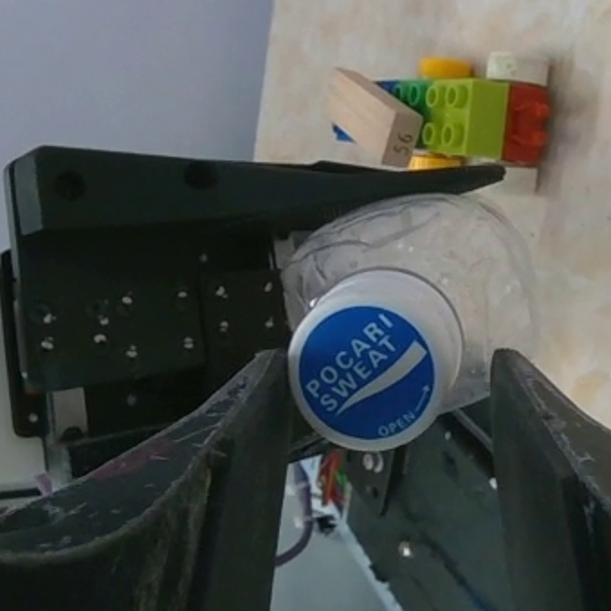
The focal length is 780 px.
Q: Estimate the width of the white cap near (377, 332): is it below 20 mm?
A. No B. Yes
A: A.
Q: the spot where the bottle near (410, 278) is: what camera-relative move (left/right, up/down, forward/back) gets the white cap near (377, 332) there? In millimetres, please.
A: Right: 6 mm / up: 9 mm / forward: 14 mm
